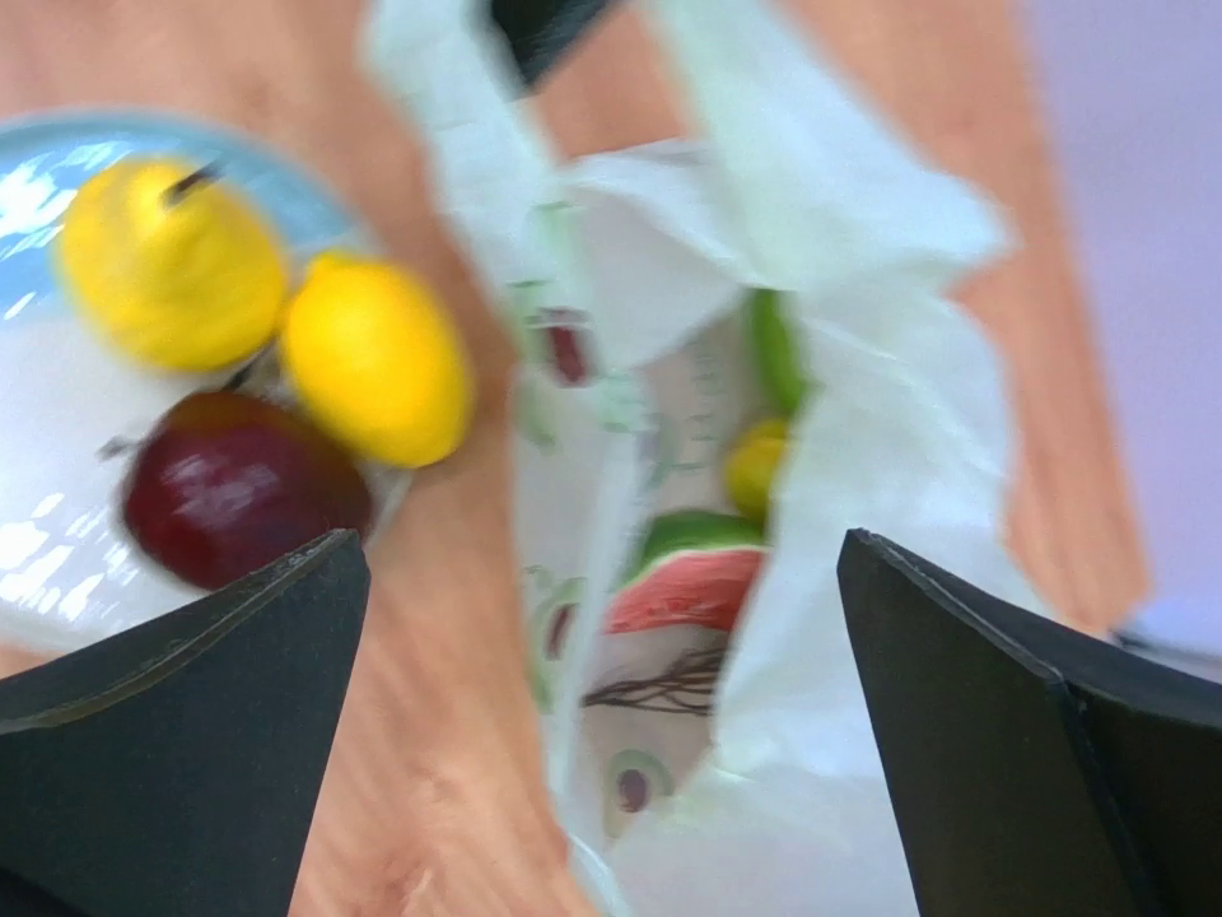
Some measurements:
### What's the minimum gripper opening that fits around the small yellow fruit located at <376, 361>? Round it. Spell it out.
Eight centimetres.

